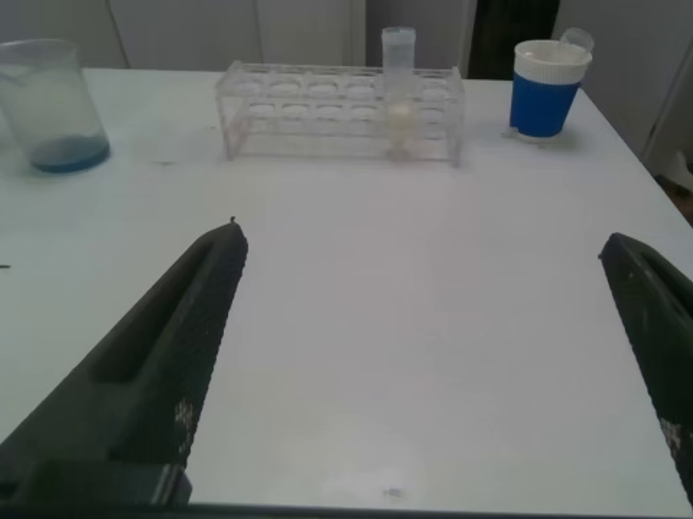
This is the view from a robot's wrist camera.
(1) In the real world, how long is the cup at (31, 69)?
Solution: around 12.0 cm
